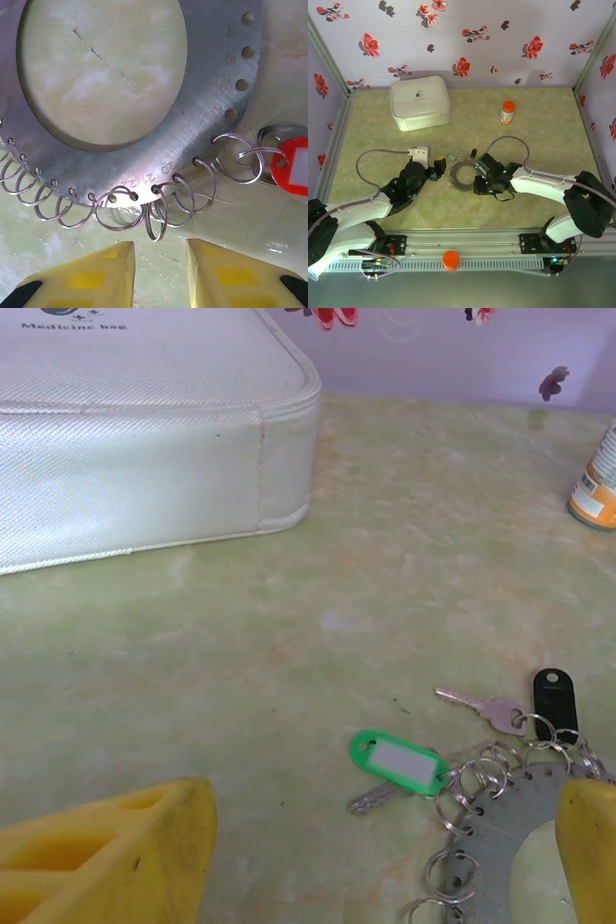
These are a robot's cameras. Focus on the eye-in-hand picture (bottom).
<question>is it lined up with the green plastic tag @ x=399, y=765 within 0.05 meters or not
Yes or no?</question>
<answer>no</answer>
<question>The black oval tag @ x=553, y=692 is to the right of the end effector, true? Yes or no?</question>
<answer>yes</answer>
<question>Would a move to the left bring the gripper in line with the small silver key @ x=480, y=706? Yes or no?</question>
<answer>no</answer>
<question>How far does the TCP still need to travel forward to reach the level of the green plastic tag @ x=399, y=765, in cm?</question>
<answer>11 centimeters forward.</answer>
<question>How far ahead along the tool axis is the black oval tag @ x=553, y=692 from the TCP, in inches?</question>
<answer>Still 6 inches.</answer>
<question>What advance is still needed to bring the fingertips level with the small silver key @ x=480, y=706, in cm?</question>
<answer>Around 15 centimeters forward.</answer>
